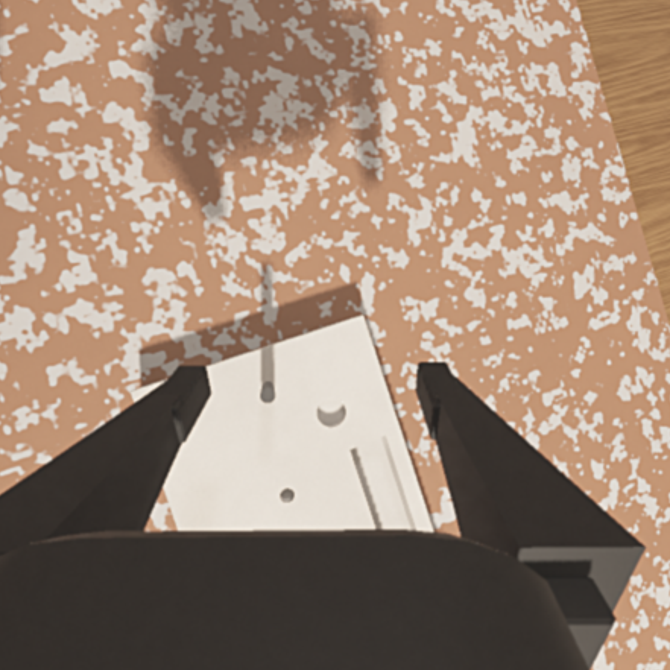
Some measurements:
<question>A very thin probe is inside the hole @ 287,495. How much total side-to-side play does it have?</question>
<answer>0.6 centimetres</answer>
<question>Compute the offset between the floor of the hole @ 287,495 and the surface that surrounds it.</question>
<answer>0.5 centimetres</answer>
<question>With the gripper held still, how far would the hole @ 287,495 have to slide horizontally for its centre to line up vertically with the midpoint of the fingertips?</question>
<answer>5.3 centimetres</answer>
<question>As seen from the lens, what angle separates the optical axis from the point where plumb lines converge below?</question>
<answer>10°</answer>
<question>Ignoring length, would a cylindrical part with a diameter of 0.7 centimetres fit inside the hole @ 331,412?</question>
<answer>yes</answer>
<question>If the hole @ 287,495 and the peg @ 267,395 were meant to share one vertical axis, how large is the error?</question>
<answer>4.6 centimetres</answer>
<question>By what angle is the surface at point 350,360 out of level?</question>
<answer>0°</answer>
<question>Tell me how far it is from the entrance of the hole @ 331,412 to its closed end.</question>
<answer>0.4 centimetres</answer>
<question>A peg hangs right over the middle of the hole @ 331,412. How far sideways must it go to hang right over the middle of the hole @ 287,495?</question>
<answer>3.9 centimetres</answer>
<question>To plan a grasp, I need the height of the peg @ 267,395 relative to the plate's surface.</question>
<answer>2.5 centimetres</answer>
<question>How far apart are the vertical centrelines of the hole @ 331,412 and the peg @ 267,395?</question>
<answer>2.9 centimetres</answer>
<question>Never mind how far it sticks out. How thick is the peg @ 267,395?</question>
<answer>0.6 centimetres</answer>
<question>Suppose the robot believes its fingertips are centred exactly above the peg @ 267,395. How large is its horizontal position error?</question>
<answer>1.5 centimetres</answer>
